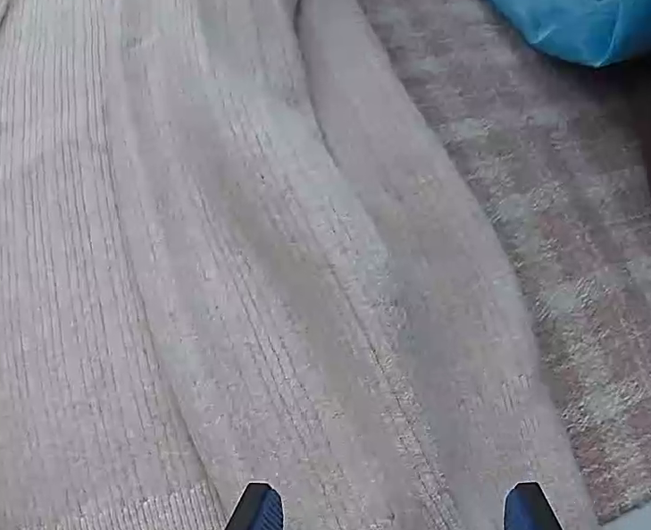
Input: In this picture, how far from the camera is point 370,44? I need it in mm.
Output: Approx. 211 mm.
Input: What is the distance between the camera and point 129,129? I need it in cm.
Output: Approx. 18.9 cm.
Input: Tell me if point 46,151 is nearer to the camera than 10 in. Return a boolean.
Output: True
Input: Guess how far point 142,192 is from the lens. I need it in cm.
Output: Approx. 17.5 cm.
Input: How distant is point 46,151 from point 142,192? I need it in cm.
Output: Approx. 4.9 cm.
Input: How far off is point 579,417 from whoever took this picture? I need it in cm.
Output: Approx. 14.7 cm.
